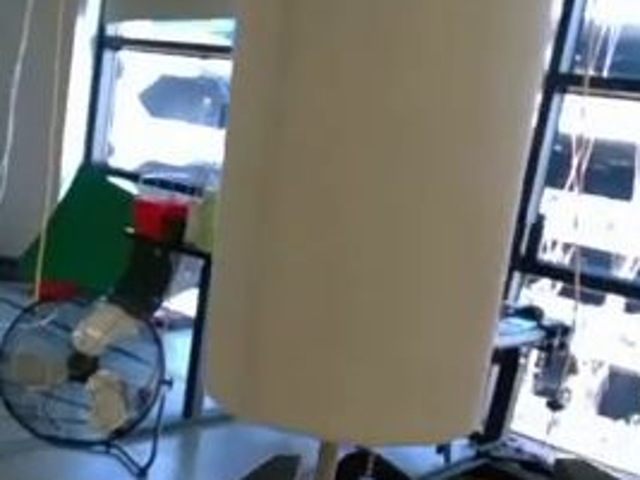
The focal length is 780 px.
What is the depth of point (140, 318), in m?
2.846
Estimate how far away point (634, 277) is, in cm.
342.6
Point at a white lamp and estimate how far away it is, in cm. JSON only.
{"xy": [396, 3], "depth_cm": 32.8}
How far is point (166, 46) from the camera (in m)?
4.515
